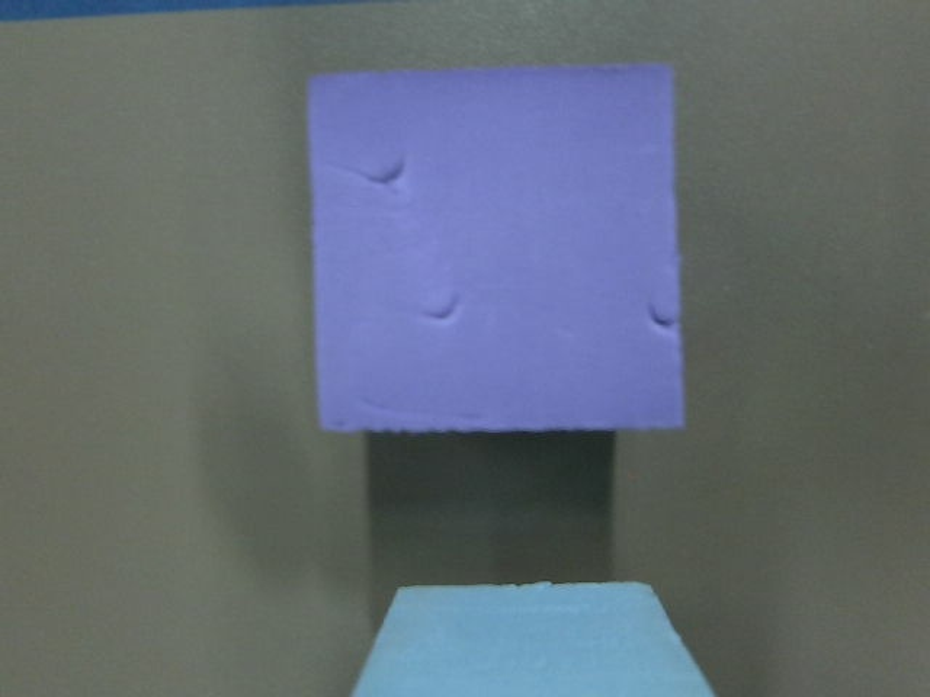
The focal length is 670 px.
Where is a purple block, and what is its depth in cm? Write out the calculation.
Location: (496, 249)
Opposite edges: (490, 68), (501, 430)
Size in the image = √((501 - 490)² + (430 - 68)²) = 362 px
Actual size ≈ 6.0 cm
Distance from the camera = focal length × actual size / size in the image = 670 × 6.0 / 362 = 11.1 cm
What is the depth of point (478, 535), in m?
0.173
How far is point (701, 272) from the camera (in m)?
0.168
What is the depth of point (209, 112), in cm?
17.3
